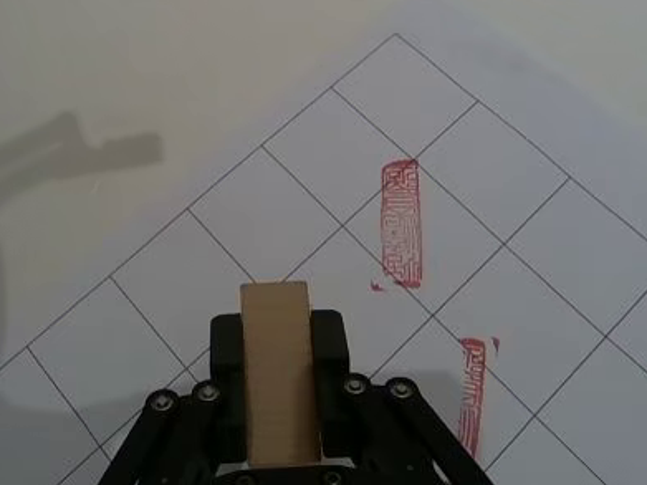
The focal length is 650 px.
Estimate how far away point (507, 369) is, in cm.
18.9
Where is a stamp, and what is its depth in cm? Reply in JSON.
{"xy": [399, 209], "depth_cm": 20.8}
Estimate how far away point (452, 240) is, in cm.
20.4
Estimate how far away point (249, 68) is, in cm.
23.1
